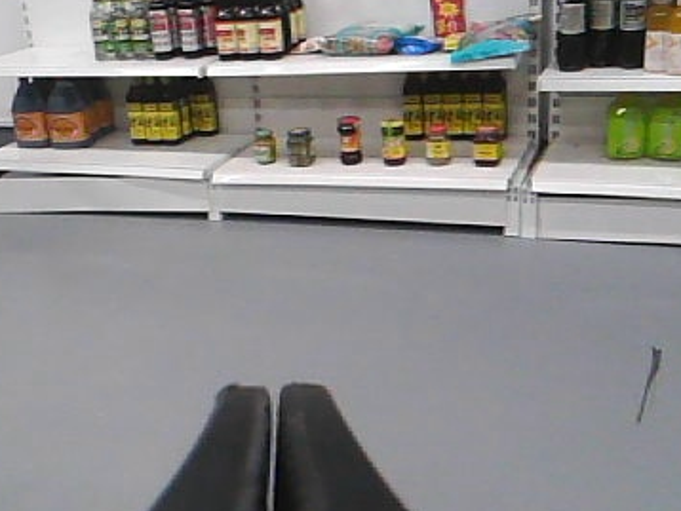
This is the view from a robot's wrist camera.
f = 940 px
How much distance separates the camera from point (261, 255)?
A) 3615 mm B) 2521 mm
B) 2521 mm
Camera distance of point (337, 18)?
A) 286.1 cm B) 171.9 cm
A) 286.1 cm
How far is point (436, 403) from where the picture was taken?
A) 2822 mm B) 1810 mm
B) 1810 mm
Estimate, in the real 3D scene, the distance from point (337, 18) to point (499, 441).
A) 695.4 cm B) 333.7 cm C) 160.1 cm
C) 160.1 cm
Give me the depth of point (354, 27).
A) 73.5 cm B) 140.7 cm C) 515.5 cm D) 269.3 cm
D) 269.3 cm
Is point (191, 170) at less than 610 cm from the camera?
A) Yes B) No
A) Yes
